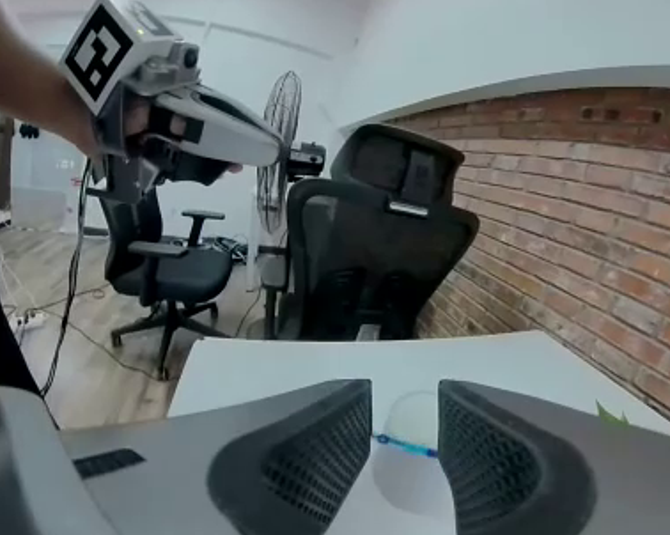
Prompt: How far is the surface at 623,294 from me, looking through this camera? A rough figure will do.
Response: ~38 centimeters

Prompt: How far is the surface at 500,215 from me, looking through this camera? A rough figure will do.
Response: ~76 centimeters

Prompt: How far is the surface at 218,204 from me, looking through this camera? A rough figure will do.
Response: ~250 centimeters

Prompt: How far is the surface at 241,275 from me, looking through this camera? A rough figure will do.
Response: ~234 centimeters

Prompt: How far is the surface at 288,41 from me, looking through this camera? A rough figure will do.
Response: ~212 centimeters

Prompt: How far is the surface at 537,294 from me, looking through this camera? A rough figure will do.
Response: ~61 centimeters

